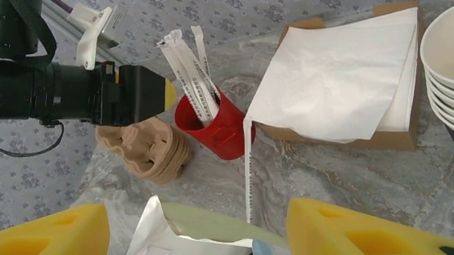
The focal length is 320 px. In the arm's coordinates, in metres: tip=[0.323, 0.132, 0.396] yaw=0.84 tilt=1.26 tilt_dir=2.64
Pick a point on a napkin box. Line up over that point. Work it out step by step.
Napkin box: at (403, 140)
Spot straight below the gripper: below the image
Offset right in the image ≈ 0.069 m
Offset up in the image ≈ 0.183 m
Image right, in the arm's axes = (cos(yaw), sin(yaw)) = (cos(0.84), sin(0.84)) = (0.667, 0.745)
Image up, in the arm's axes = (-sin(yaw), cos(yaw)) = (-0.745, 0.667)
Move = offset right * image right + offset up * image up = 0.069 * (0.667, 0.745) + 0.183 * (-0.745, 0.667) = (-0.090, 0.173) m
New position = tip + move = (0.323, 0.132) + (-0.090, 0.173) = (0.233, 0.305) m
Length of the move = sqrt((-0.090)^2 + 0.173^2) = 0.195 m
Lined up before moving (within 0.02 m)? 0.195 >= 0.02, so no
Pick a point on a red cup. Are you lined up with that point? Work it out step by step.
Red cup: at (222, 135)
Spot straight below the gripper: below the image
Offset right in the image ≈ -0.157 m
Offset up in the image ≈ 0.261 m
Image right, in the arm's axes = (cos(yaw), sin(yaw)) = (cos(0.84), sin(0.84)) = (0.667, 0.745)
Image up, in the arm's axes = (-sin(yaw), cos(yaw)) = (-0.745, 0.667)
Move = offset right * image right + offset up * image up = -0.157 * (0.667, 0.745) + 0.261 * (-0.745, 0.667) = (-0.299, 0.057) m
New position = tip + move = (0.323, 0.132) + (-0.299, 0.057) = (0.024, 0.189) m
Length of the move = sqrt((-0.299)^2 + 0.057^2) = 0.304 m
Lined up (within 0.02 m)? 0.304 >= 0.02, so no
